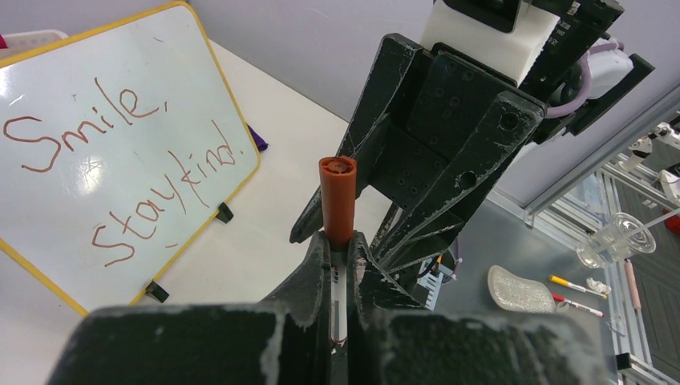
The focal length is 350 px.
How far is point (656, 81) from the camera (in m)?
0.606
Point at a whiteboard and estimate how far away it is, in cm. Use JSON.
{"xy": [128, 151], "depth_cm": 40.9}
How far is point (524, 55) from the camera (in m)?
0.165
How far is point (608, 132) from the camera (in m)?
0.687
